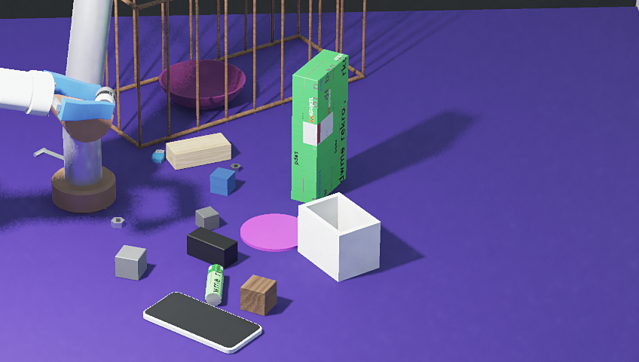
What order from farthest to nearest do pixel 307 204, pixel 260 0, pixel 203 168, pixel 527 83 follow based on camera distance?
1. pixel 260 0
2. pixel 527 83
3. pixel 203 168
4. pixel 307 204

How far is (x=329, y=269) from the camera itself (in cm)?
338.2

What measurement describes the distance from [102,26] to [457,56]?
0.73 meters

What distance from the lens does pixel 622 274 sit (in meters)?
3.40

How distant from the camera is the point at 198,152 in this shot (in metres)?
3.63

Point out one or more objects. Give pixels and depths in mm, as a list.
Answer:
- battery [215, 285]: 3321 mm
- cube [222, 181]: 3557 mm

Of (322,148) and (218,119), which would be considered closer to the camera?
(322,148)

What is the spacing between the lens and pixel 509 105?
381.0 cm

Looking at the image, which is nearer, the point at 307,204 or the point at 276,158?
the point at 307,204

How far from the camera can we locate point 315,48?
12.992 feet

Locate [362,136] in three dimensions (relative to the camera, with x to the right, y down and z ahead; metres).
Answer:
(0.062, -0.063, 3.720)

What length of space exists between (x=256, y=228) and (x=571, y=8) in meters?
0.85

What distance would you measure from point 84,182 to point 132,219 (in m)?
0.08

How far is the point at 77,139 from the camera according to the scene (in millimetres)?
3461

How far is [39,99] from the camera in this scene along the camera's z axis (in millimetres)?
3271

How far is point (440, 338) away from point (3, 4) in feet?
8.51

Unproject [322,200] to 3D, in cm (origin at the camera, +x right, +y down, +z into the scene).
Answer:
(0.3, 2.6, 341.7)

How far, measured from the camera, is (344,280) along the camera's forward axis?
132.94 inches
